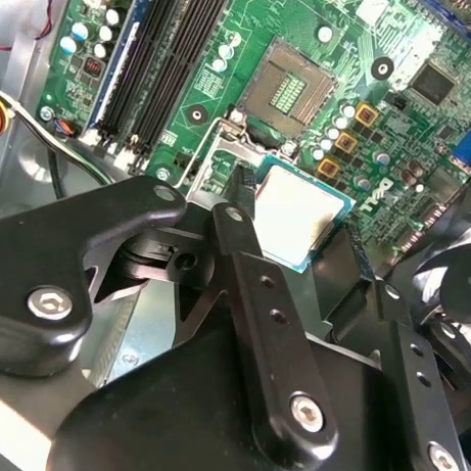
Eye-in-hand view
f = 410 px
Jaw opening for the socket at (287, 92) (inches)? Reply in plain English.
A grasp on the socket at (287, 92) requires a jaw opening of about 1.6 inches.
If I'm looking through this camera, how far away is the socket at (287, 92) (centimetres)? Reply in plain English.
Measured from the camera, the socket at (287, 92) is 22.4 centimetres away.
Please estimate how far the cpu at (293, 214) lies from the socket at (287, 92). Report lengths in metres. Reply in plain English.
Measured point to point, the cpu at (293, 214) and the socket at (287, 92) are 0.102 metres apart.
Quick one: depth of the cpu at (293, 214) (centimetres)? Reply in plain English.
The cpu at (293, 214) lies at roughly 15.2 centimetres from the camera.
